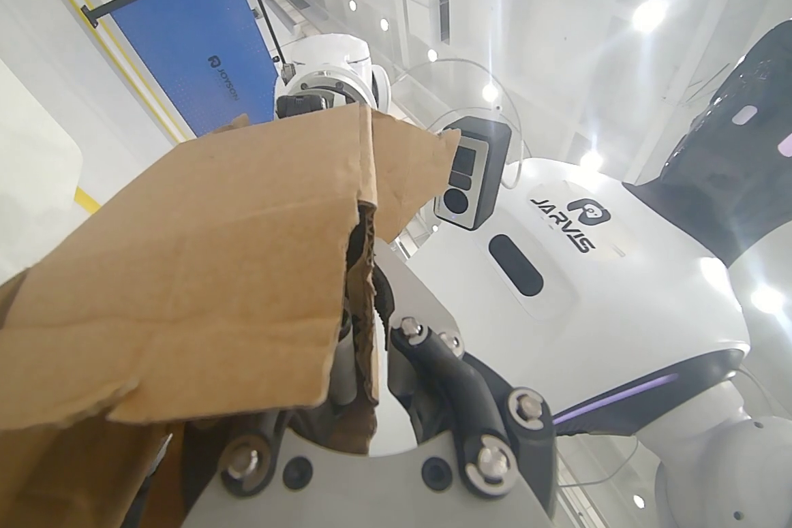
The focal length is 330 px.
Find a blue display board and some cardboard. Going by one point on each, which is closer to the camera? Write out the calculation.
Blue display board: pixel (195, 34), depth ≈ 229.3 cm
Cardboard: pixel (195, 296), depth ≈ 7.0 cm
Comparison: 7.0 < 229.3
Closer: cardboard
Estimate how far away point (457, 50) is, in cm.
506.3
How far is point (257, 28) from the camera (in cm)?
241.1
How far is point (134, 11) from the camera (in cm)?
206.8
